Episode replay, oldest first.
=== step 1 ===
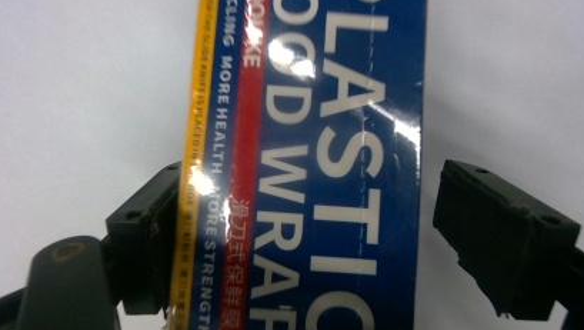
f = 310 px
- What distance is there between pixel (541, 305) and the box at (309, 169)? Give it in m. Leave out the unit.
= 0.057
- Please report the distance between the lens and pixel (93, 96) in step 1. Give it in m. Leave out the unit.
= 0.124
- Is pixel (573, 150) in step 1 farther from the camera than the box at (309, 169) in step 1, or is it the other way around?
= pixel (573, 150) in step 1
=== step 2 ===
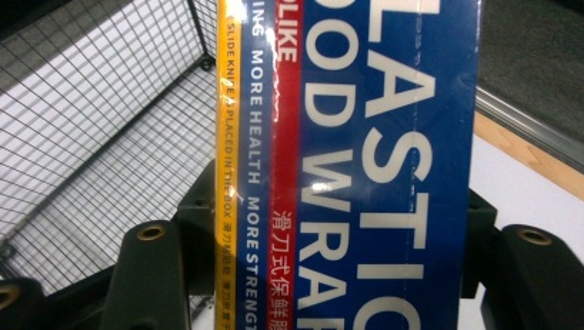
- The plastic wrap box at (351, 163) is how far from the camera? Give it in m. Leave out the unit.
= 0.054
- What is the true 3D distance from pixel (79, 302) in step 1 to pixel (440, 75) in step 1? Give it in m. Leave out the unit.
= 0.129
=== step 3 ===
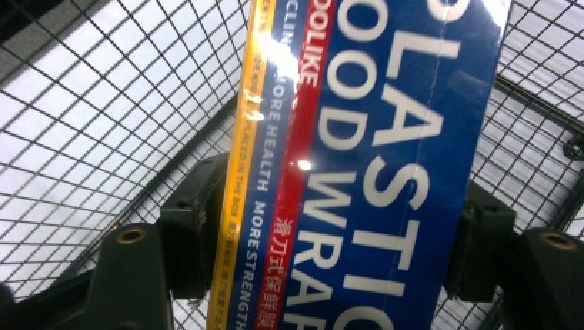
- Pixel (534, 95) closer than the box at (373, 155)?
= No
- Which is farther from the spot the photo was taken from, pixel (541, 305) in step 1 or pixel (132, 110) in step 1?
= pixel (132, 110) in step 1
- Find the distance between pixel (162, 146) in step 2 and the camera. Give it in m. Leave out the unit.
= 0.356
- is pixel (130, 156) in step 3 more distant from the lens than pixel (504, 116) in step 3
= No
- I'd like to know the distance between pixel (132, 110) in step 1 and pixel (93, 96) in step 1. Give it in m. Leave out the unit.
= 0.017
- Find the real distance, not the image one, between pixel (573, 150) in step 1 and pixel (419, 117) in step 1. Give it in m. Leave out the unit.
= 0.094
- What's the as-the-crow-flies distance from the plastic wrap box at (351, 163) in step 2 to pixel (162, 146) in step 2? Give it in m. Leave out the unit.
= 0.342
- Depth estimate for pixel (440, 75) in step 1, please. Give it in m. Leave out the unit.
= 0.120
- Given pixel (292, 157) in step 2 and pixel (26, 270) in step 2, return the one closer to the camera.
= pixel (292, 157) in step 2
